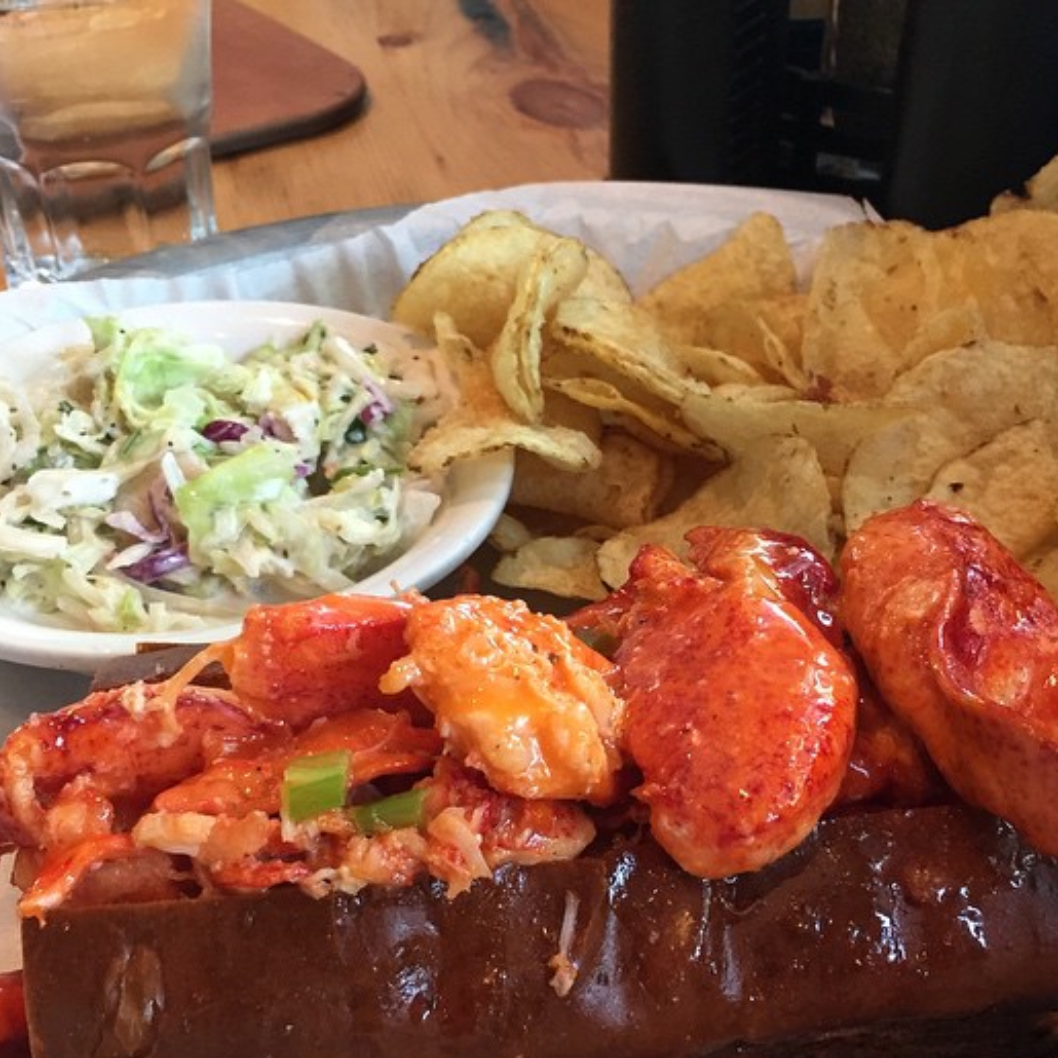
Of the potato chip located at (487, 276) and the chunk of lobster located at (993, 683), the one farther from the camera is the potato chip.
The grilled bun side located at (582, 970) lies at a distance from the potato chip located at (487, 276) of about 16.3 centimeters.
